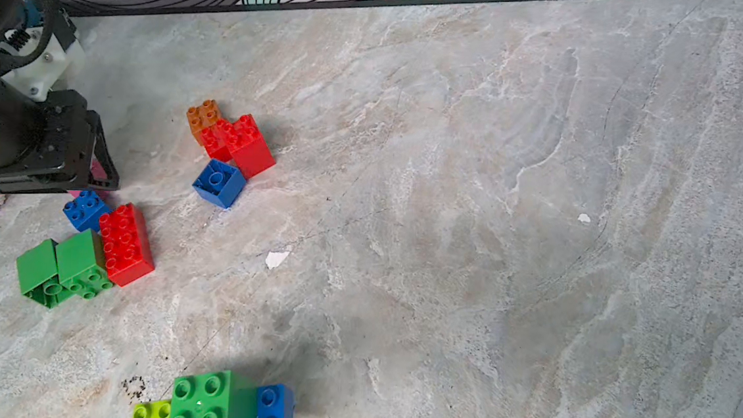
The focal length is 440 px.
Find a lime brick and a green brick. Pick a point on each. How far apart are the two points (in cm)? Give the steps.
Lime brick: pixel (151, 415), depth ~ 26.4 cm
Green brick: pixel (213, 399), depth ~ 23.0 cm
Difference across the image ~ 5.3 cm
Depth difference = 26.4 - 23.0 = 3.4 cm
Distance = sqrt(difference across the image**2 + depth difference**2) = sqrt(5.3**2 + 3.4**2) = 6.3 cm
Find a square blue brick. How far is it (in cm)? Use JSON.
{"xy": [221, 182], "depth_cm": 39.5}
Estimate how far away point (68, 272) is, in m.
0.36
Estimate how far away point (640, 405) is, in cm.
28.0
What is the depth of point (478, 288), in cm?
33.4
